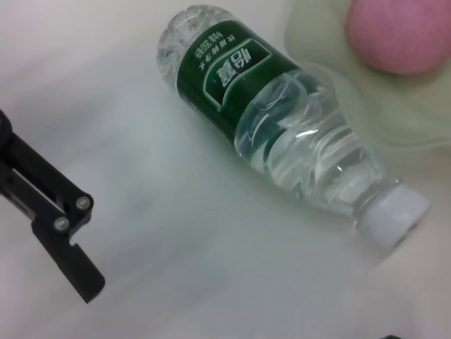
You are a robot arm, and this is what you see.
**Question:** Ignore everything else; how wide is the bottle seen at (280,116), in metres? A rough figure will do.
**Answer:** The estimated width of the bottle seen at (280,116) is 0.06 metres.

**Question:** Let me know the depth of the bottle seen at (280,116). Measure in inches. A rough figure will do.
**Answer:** The distance from the camera to the bottle seen at (280,116) is 8 inches.

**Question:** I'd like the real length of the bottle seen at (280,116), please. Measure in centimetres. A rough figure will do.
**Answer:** The span of the bottle seen at (280,116) along its longest direction is 17 centimetres.

